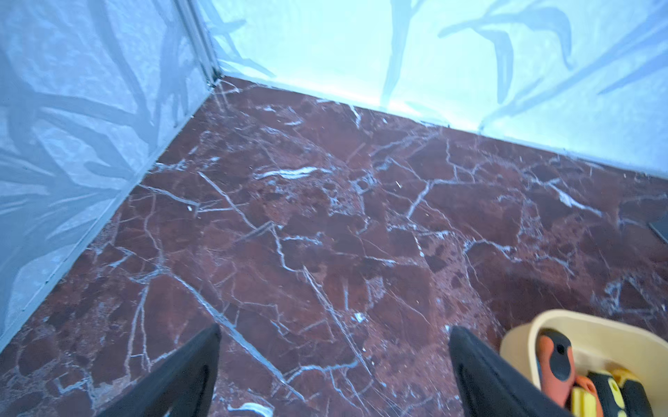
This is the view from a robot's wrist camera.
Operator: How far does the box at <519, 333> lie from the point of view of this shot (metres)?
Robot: Approx. 0.25 m.
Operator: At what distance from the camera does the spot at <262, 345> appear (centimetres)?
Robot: Approx. 27 cm.
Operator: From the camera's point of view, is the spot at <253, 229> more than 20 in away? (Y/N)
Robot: N.
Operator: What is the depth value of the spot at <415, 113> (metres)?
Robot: Approx. 0.49 m.
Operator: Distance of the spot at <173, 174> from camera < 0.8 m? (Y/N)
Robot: Y.
